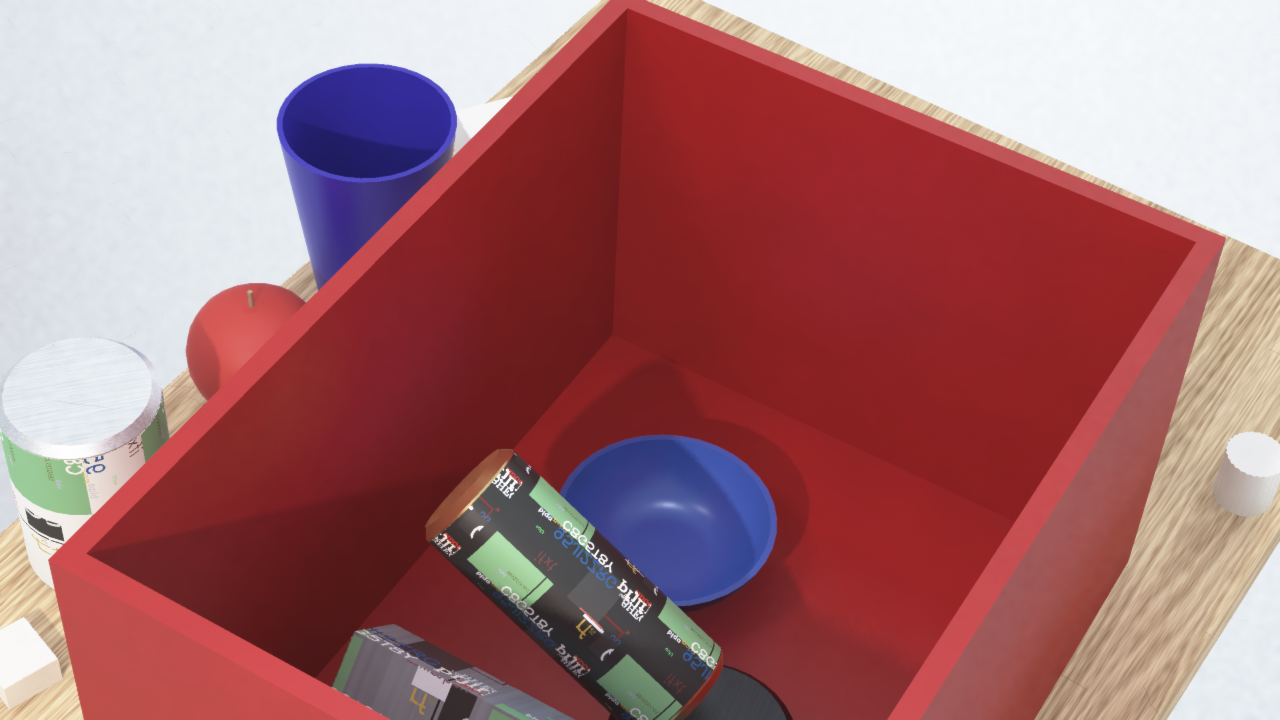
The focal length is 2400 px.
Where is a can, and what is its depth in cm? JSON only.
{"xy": [76, 434], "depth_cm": 106.0}
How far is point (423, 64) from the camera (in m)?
2.768
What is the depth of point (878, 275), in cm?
112.8
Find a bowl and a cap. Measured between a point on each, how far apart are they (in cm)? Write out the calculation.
Bowl: at (678, 514), depth ~ 117.6 cm
Cap: at (1248, 474), depth ~ 117.8 cm
Gap across the image ~ 28.0 cm
Depth gap = 117.8 - 117.6 = 0.2 cm
Total distance = sqrt(gap across the image**2 + depth gap**2) = sqrt(28.0**2 + 0.2**2) = 28.0 cm
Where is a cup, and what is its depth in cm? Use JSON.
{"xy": [360, 142], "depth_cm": 126.3}
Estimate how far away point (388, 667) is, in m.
1.009
